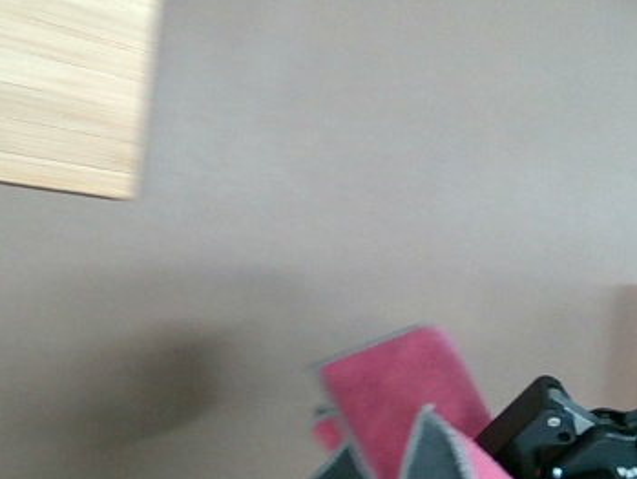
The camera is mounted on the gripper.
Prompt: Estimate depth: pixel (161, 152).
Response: 55.0 cm.

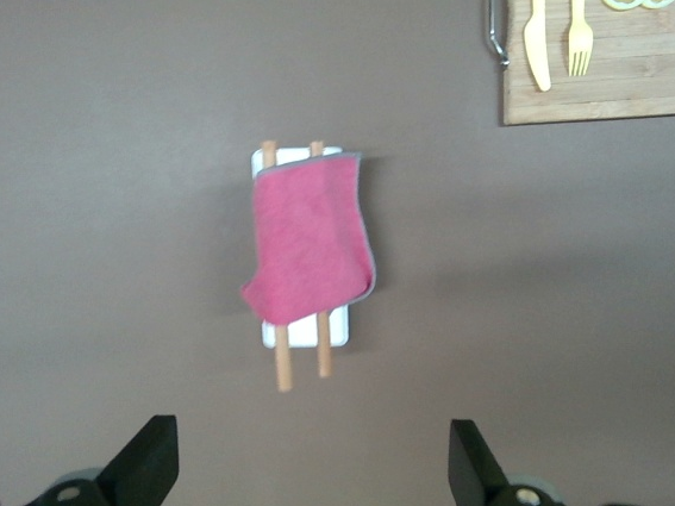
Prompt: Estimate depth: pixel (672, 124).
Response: 54.1 cm.

